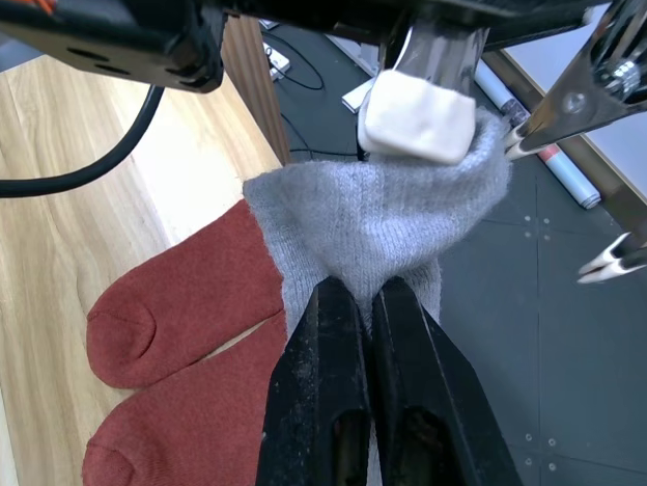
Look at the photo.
What is the true 3D distance from the grey sock at 378,226 to point 20,318 (m)?
Answer:
0.306
What is the true 3D distance from point 240,319 to point 367,34 (m)?
Answer:
0.219
What is the true 3D distance from point 372,304 to point 312,236 (m)?
Answer:
0.019
What is the true 3D distance from point 333,248 to point 213,102 (m)?
Answer:
0.307
Which is farther away in this picture, point 240,319 or point 367,34?
Answer:
point 240,319
Can you see whether point 312,236 or point 213,102 is farther from the camera?
Answer:
point 213,102
